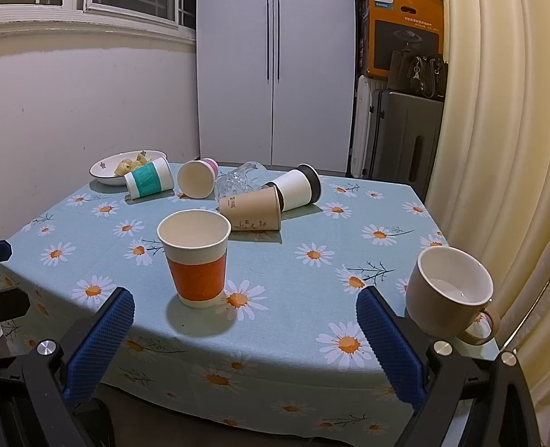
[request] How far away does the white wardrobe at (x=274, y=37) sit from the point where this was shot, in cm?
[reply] I'd estimate 140.5 cm.
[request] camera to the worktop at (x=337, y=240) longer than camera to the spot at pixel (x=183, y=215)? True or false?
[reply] true
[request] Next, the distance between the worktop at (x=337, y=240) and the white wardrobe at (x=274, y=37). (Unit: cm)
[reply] About 151.0 cm apart.
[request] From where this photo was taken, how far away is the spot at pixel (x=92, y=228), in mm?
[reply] I'd estimate 413 mm.
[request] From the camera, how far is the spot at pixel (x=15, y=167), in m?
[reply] About 0.520 m from the camera.
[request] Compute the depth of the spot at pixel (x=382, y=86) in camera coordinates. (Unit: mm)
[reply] 1259 mm from the camera.
